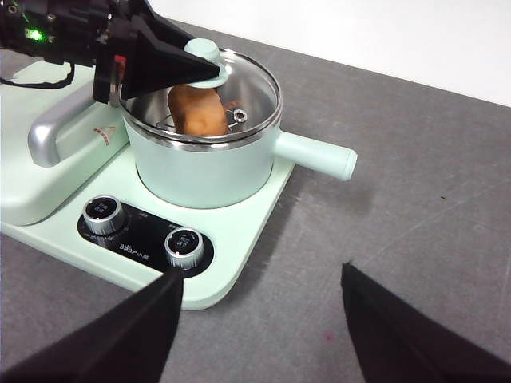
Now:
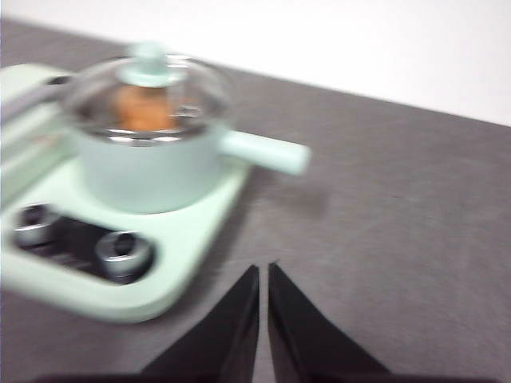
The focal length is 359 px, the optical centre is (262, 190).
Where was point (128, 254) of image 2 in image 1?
[188, 249]
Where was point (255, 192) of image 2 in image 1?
[299, 186]
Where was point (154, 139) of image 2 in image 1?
[213, 144]
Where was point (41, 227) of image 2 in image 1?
[109, 219]
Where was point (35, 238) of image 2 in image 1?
[104, 229]
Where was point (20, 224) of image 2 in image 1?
[91, 215]
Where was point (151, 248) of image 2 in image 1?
[206, 243]
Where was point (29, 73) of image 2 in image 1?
hidden
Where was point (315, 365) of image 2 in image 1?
on the gripper
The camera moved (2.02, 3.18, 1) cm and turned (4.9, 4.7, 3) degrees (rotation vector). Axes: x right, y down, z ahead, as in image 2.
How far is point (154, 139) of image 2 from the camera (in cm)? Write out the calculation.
Match in image 1: (213, 144)
Lens distortion: small
Without the rotation = (213, 144) rotated by (-4.9, -4.7, -3) degrees = (181, 178)
Parallax in y = 178 − 139 = 39 px
Pixels from centre = 178 − 190 = -12 px
Depth = (focal length × move down − pixels from centre × move ahead) ÷ parallax = (359 × 3.18 − (-12) × 1) ÷ 39 = (1141.62 − (-12)) ÷ 39 = 1153.62 ÷ 39 = 29.6 cm
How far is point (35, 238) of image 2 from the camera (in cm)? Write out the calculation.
Match in image 1: (104, 229)
Lens distortion: small
Without the rotation = (104, 229) rotated by (-4.9, -4.7, -3) degrees = (68, 272)
Parallax in y = 272 − 238 = 34 px
Pixels from centre = 272 − 190 = 82 px
Depth = (focal length × move down − pixels from centre × move ahead) ÷ parallax = (359 × 3.18 − 82 × 1) ÷ 34 = (1141.62 − 82) ÷ 34 = 1059.62 ÷ 34 = 31.2 cm
